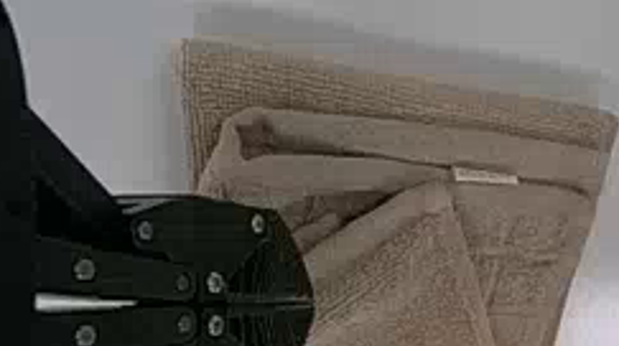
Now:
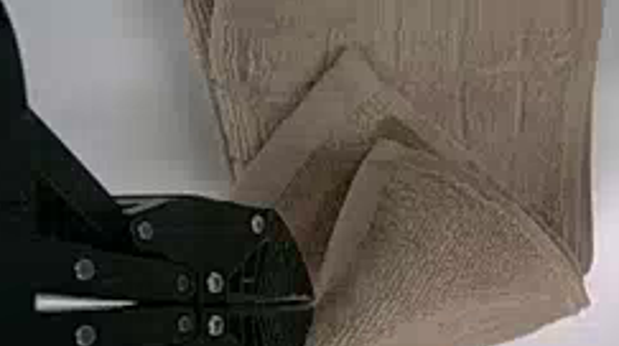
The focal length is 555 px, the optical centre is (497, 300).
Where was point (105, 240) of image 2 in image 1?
on the gripper
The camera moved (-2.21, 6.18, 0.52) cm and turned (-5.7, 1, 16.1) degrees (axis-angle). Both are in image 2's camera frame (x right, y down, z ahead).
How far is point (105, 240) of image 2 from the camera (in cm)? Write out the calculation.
Match in image 1: it moves with the camera, so can't triangulate
Estimated depth ≈ 12.5 cm
